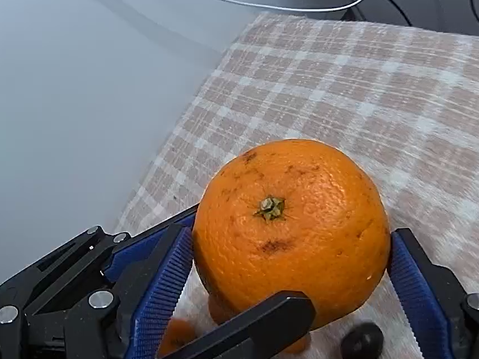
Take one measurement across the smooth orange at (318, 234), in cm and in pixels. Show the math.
Physical span ≈ 6.7 cm
Edges: (196, 213), (389, 247)
Span in the image = sqrt((389 - 196)^2 + (247 - 213)^2) = 196 px
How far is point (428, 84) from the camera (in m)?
0.217
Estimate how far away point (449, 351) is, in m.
0.061
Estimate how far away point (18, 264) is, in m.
0.292
